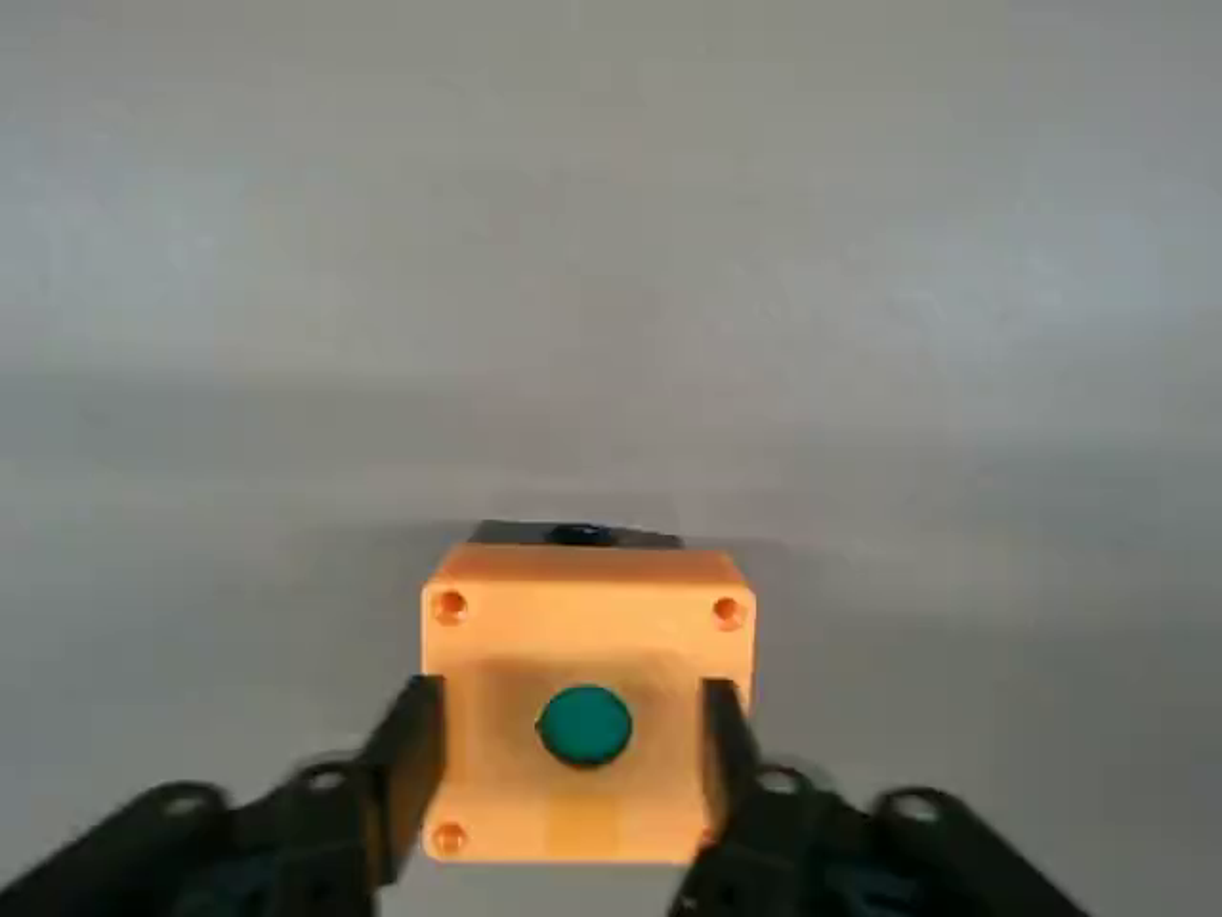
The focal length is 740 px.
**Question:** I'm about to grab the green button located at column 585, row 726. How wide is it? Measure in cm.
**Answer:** 2.1

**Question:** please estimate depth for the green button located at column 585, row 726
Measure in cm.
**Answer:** 17.2

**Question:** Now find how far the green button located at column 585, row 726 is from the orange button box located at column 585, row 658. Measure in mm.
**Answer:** 17

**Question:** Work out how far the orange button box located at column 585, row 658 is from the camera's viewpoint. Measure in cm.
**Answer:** 17.0

